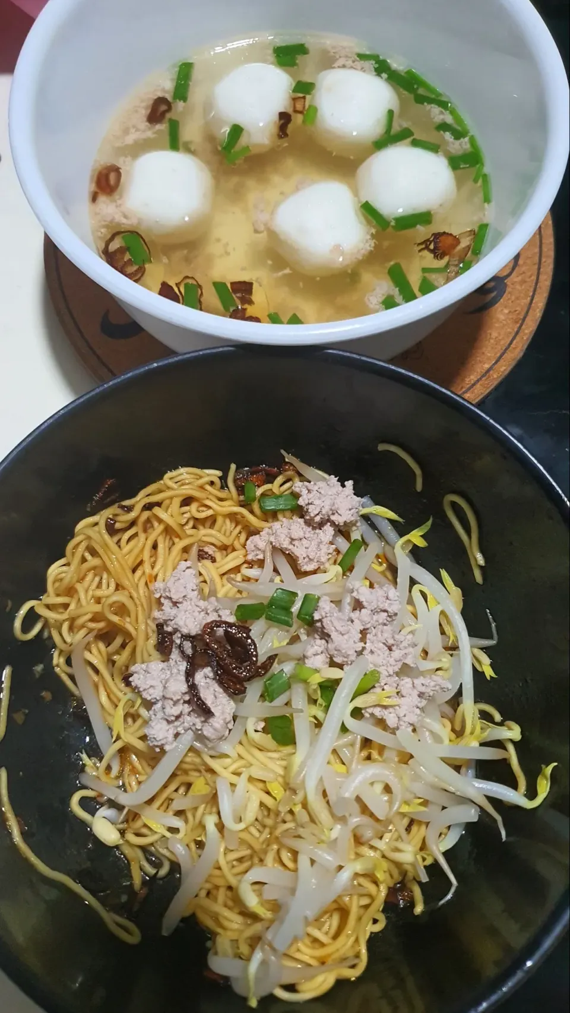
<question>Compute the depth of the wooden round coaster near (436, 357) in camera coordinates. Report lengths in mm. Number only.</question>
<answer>294</answer>
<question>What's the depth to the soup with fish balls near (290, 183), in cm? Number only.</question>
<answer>30.1</answer>
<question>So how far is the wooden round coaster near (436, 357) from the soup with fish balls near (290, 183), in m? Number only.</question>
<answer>0.081</answer>
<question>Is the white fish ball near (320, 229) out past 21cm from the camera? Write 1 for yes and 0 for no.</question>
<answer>1</answer>
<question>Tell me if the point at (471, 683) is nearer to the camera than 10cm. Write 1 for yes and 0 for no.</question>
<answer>0</answer>
